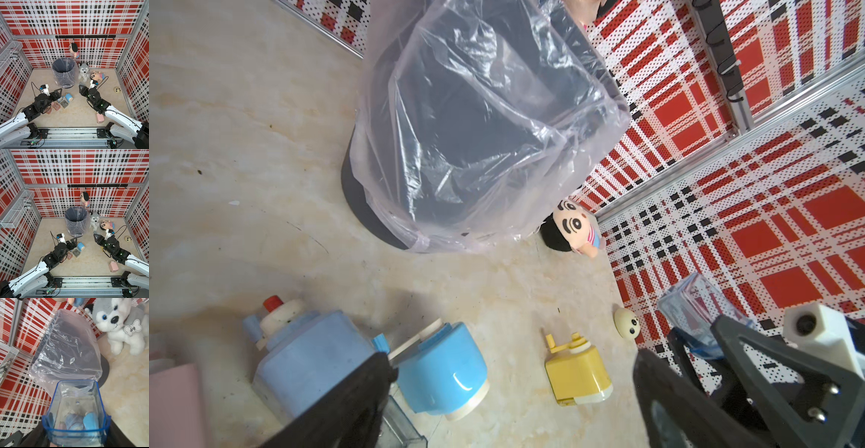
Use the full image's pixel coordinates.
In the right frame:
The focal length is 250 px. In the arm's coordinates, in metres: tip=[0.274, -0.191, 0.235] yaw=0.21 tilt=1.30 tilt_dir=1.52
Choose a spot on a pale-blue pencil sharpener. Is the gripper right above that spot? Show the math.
Pale-blue pencil sharpener: at (310, 361)
Going straight down, the gripper lands at: (335, 419)
Gap right in the picture ≈ -0.046 m
Gap up in the picture ≈ 0.019 m
Picture right, in the arm's axes = (cos(yaw), sin(yaw)) = (cos(0.21), sin(0.21)) = (0.978, 0.208)
Picture up, in the arm's axes = (-sin(yaw), cos(yaw)) = (-0.208, 0.978)
Move = gap right × picture right + gap up × picture up = -0.046 × (0.978, 0.208) + 0.019 × (-0.208, 0.978) = (-0.049, 0.009) m
New position = tip + move = (0.274, -0.191) + (-0.049, 0.009) = (0.225, -0.182) m
Distance to move = √((-0.049)² + 0.009²) = 0.050 m
Lined up (within 0.02 m)? 0.050 ≥ 0.02, so no
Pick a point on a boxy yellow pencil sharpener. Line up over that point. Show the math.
Boxy yellow pencil sharpener: at (577, 374)
Going straight down, the gripper lands at: (335, 419)
Gap right in the picture ≈ 0.284 m
Gap up in the picture ≈ 0.065 m
Picture right, in the arm's axes = (cos(yaw), sin(yaw)) = (cos(0.21), sin(0.21)) = (0.978, 0.208)
Picture up, in the arm's axes = (-sin(yaw), cos(yaw)) = (-0.208, 0.978)
Move = gap right × picture right + gap up × picture up = 0.284 × (0.978, 0.208) + 0.065 × (-0.208, 0.978) = (0.264, 0.123) m
New position = tip + move = (0.274, -0.191) + (0.264, 0.123) = (0.538, -0.068) m
Distance to move = √(0.264² + 0.123²) = 0.291 m
Lined up before moving (within 0.02 m)? 0.291 ≥ 0.02, so no
